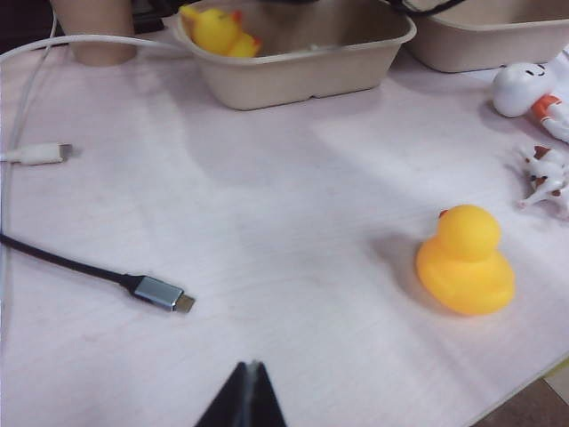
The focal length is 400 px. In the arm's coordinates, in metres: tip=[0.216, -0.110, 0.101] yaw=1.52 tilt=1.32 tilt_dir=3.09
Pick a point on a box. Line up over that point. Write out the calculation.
Box: pixel (293, 84)
Where the gripper would land: below the picture
Gap right in the picture ≈ 0.009 m
Gap up in the picture ≈ 0.246 m
Picture right, in the arm's axes = (cos(yaw), sin(yaw)) = (cos(1.52), sin(1.52)) = (0.051, 0.999)
Picture up, in the arm's axes = (-sin(yaw), cos(yaw)) = (-0.999, 0.051)
Move = gap right * picture right + gap up * picture up = 0.009 * (0.051, 0.999) + 0.246 * (-0.999, 0.051) = (-0.245, 0.022) m
Target = tip + move = (0.216, -0.110) + (-0.245, 0.022) = (-0.029, -0.088) m
Length of the move = sqrt((-0.245)^2 + 0.022^2) = 0.246 m
Lined up before moving (within 0.02 m)? 0.246 >= 0.02, so no
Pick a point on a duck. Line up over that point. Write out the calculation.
Duck: pixel (220, 31)
Where the gripper would land: below the picture
Gap right in the picture ≈ -0.049 m
Gap up in the picture ≈ 0.277 m
Picture right, in the arm's axes = (cos(yaw), sin(yaw)) = (cos(1.52), sin(1.52)) = (0.051, 0.999)
Picture up, in the arm's axes = (-sin(yaw), cos(yaw)) = (-0.999, 0.051)
Move = gap right * picture right + gap up * picture up = -0.049 * (0.051, 0.999) + 0.277 * (-0.999, 0.051) = (-0.279, -0.035) m
Target = tip + move = (0.216, -0.110) + (-0.279, -0.035) = (-0.063, -0.145) m
Length of the move = sqrt((-0.279)^2 + (-0.035)^2) = 0.281 m
Lined up before moving (within 0.02 m)? 0.281 >= 0.02, so no
